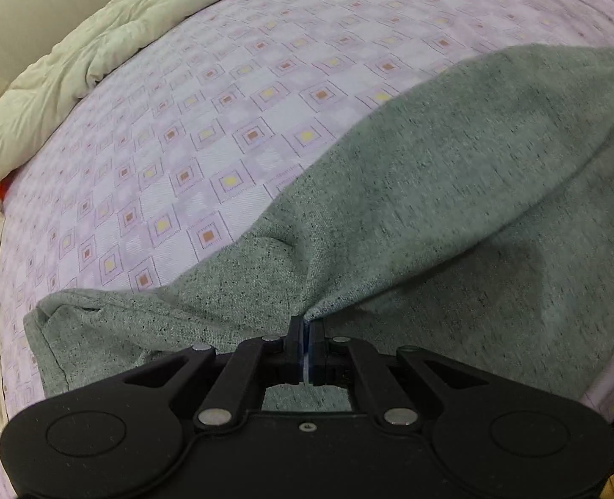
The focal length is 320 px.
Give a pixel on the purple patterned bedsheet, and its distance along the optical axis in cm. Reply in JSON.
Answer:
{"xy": [222, 101], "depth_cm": 36.8}

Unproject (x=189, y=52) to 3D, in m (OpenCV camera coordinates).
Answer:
(-0.214, -0.359, 0.475)

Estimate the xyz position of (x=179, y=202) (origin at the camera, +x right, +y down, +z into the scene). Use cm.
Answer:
(-13.4, -5.0, 31.7)

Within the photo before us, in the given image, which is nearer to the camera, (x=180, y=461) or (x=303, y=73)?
(x=180, y=461)

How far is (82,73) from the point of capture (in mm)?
574

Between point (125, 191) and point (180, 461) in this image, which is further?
point (125, 191)

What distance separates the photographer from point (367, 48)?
0.337 metres

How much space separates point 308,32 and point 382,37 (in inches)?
4.44

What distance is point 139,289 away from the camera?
0.291m

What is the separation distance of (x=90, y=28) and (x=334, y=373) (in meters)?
1.220

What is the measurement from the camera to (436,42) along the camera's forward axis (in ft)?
1.029

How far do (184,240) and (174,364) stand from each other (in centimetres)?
22.5

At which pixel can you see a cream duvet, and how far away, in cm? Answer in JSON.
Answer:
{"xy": [74, 67], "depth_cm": 57.1}

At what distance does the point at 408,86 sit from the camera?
11.63 inches

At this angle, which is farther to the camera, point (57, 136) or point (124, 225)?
point (57, 136)

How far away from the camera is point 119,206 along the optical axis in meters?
0.354

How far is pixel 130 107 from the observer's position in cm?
46.2

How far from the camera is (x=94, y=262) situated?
33.1cm

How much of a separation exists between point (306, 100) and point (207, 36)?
0.342 metres
